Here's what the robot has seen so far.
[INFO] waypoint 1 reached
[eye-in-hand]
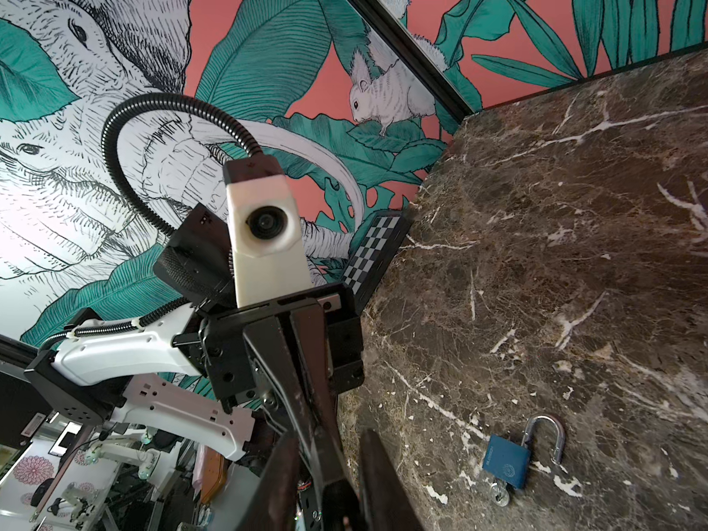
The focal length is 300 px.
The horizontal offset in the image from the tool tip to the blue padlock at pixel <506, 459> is eighteen centimetres to the right.
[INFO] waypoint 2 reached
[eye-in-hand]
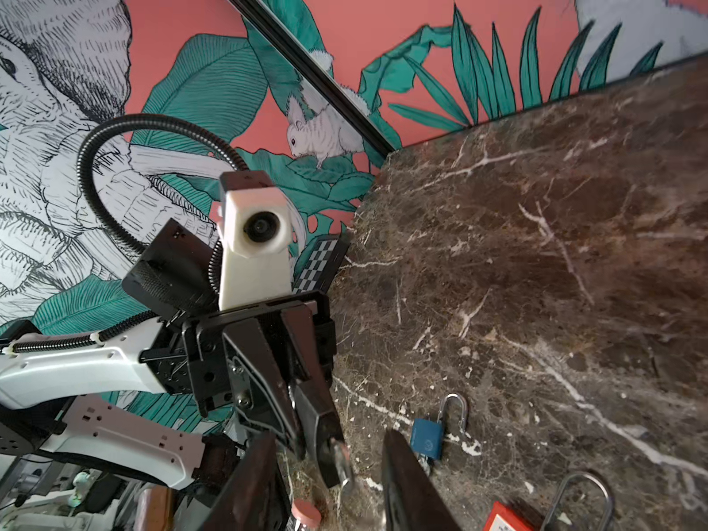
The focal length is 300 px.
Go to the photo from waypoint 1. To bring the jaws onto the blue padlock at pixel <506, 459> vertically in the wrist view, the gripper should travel twenty centimetres down.
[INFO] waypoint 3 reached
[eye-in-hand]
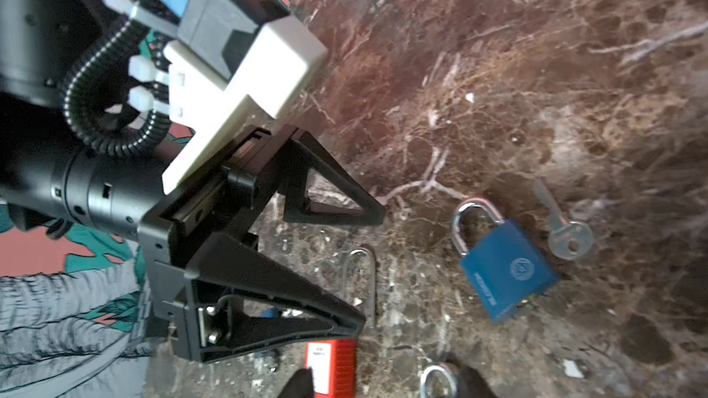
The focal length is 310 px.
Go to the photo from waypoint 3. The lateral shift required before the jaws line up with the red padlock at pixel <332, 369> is three centimetres to the left.
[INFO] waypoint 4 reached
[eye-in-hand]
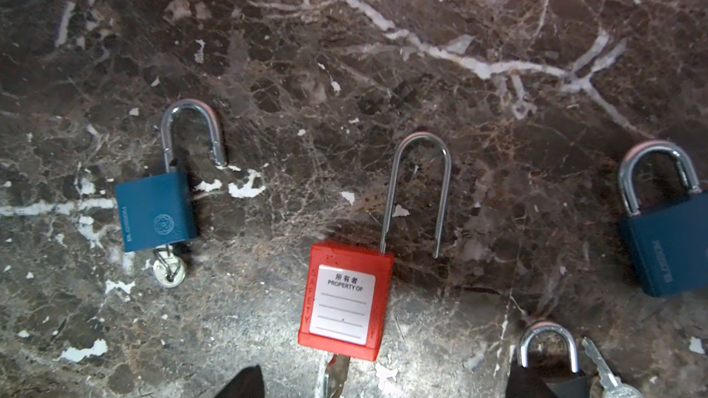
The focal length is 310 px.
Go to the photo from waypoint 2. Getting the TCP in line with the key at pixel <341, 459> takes one centimetre to the right and two centimetres down.
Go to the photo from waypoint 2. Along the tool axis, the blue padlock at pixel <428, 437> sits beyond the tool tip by sixteen centimetres.
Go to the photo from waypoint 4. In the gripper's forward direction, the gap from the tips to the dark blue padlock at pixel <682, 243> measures five centimetres.
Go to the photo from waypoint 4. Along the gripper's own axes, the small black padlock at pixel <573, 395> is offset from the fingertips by nine centimetres to the right, five centimetres down and three centimetres forward.
